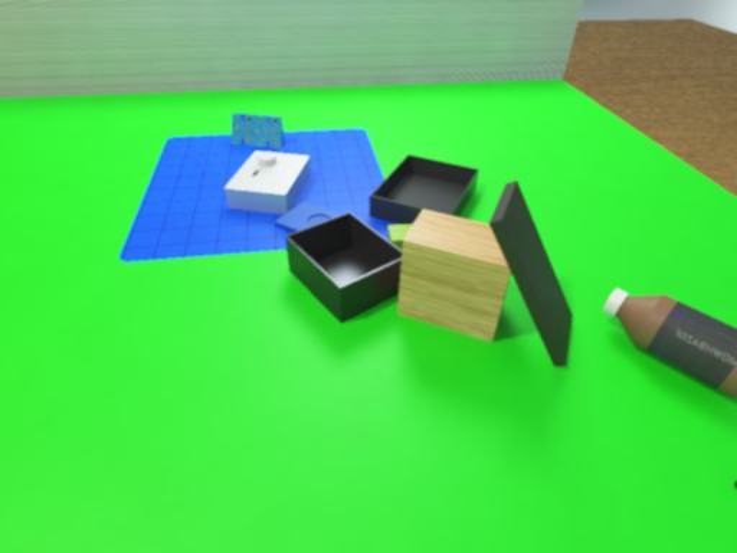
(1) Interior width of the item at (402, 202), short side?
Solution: 11.7 centimeters
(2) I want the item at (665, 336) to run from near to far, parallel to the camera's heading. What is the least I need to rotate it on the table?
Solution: 45 deg
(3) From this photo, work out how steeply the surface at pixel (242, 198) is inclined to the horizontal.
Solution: 89 deg
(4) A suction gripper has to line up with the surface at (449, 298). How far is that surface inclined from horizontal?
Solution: 90 deg
